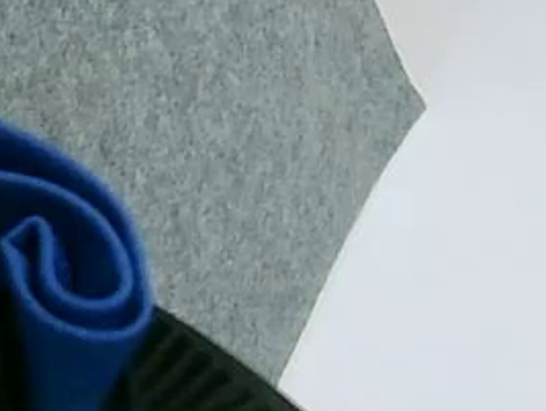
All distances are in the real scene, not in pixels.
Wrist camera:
<question>How far off is the point at (135, 21) from the point at (350, 72)?</question>
<answer>~18.8 centimeters</answer>
<question>Depth of the point at (135, 21) from the viewer?</question>
<answer>~37.8 centimeters</answer>
<question>how far between the point at (142, 140) and the point at (121, 340)</question>
<answer>~28.4 centimeters</answer>
